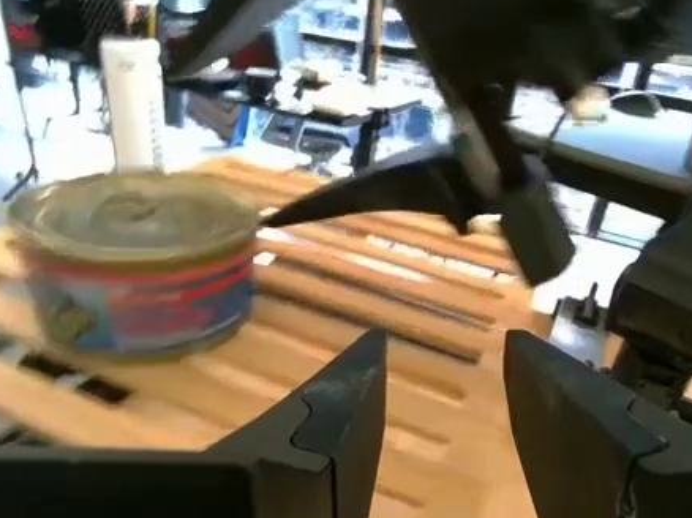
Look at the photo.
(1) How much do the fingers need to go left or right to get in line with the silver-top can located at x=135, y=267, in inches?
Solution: Left by 3.7 in
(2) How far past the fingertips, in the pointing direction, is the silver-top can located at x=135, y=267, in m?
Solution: 0.056 m
